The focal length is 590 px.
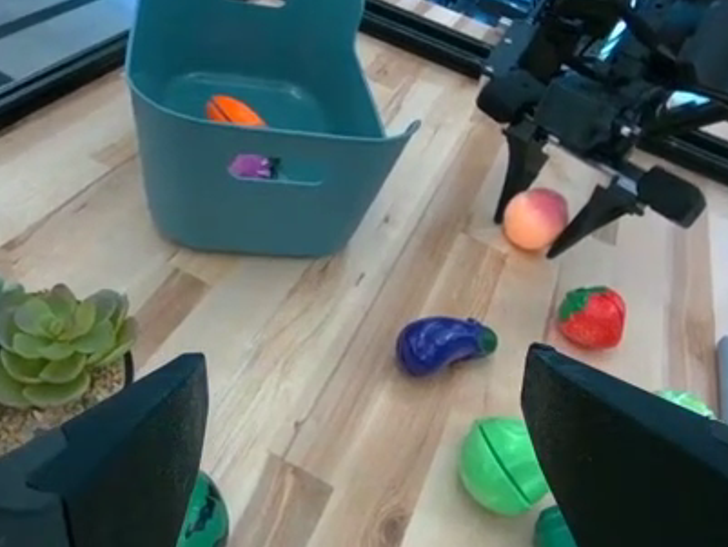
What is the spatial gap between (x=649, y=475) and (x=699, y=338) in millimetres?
488

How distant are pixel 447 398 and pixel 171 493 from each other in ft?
1.040

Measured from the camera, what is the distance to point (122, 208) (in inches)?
16.62

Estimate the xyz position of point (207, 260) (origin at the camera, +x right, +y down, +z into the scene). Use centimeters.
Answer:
(-11.1, -0.9, 41.0)

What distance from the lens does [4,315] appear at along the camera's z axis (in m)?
0.247

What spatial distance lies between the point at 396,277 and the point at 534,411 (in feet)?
1.151

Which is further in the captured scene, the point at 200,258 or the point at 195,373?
the point at 200,258

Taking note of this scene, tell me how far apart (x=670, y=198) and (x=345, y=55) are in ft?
0.958

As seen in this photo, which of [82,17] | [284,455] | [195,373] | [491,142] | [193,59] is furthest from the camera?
[82,17]

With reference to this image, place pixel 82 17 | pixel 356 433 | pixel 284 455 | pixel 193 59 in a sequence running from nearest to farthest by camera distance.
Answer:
1. pixel 284 455
2. pixel 356 433
3. pixel 193 59
4. pixel 82 17

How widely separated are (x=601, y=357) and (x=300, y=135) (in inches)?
11.09

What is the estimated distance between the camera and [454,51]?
0.744m

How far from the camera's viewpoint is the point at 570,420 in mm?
91

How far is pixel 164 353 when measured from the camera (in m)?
0.349

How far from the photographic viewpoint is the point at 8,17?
2154 millimetres

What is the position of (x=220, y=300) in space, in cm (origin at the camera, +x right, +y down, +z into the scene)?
(-9.7, 1.8, 39.0)

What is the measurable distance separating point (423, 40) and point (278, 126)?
29.2 centimetres

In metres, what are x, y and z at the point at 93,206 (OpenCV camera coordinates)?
(-0.199, -0.049, 0.415)

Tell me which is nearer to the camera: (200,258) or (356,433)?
(356,433)

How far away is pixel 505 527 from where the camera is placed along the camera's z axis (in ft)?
1.101

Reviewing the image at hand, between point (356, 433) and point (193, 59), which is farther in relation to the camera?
point (193, 59)

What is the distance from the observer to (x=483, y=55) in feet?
2.502

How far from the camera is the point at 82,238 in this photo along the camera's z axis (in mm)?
392
